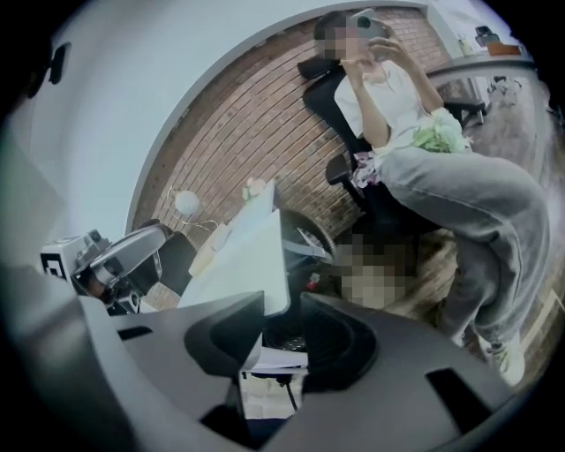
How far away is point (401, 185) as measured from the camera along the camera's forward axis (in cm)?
28.9

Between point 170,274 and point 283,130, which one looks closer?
point 170,274

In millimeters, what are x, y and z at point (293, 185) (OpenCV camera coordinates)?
(56, -264, 821)

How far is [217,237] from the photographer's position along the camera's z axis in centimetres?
46.0

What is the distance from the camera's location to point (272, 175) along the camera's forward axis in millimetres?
780

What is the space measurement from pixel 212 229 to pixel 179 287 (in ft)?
1.601

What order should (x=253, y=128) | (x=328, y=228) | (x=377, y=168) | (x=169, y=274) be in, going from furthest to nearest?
(x=328, y=228) > (x=253, y=128) > (x=169, y=274) > (x=377, y=168)

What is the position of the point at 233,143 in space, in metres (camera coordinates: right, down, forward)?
(-0.299, -0.490, 0.671)

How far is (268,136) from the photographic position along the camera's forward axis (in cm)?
67.0

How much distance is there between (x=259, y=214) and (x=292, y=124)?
62.8 centimetres

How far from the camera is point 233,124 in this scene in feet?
2.033

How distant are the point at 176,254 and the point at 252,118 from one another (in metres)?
0.902

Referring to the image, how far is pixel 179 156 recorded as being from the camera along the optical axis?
0.662 meters

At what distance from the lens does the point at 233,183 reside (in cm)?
78.4

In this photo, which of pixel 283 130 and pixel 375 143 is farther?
pixel 283 130

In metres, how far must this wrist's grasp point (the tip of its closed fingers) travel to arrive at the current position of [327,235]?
0.296

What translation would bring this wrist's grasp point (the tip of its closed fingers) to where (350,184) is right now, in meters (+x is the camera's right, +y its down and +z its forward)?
(0.299, -0.243, 0.438)

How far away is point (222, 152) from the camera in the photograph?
68.9 centimetres

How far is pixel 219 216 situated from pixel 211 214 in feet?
0.200

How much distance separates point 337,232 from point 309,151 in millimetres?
637

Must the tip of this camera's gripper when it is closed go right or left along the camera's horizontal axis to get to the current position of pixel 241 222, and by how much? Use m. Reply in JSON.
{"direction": "left", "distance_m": 0.159}

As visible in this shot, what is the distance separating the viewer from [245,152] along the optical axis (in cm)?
70.3

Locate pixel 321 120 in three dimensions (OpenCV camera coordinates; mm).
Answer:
(216, -625, 637)

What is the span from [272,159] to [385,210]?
2.111 feet

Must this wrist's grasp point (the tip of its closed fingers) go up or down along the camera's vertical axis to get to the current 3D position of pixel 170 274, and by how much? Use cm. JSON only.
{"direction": "down", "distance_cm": 18.6}

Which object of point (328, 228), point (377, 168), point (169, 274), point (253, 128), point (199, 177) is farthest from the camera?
point (328, 228)
